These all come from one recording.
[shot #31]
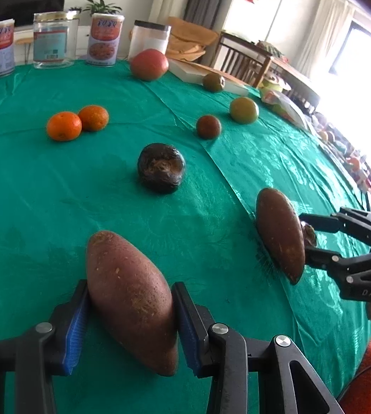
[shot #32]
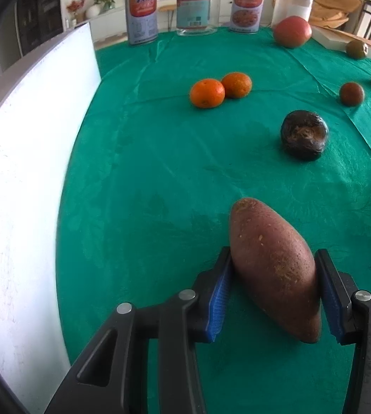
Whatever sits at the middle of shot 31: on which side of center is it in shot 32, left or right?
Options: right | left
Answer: right
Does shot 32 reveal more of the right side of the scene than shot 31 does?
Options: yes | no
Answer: no
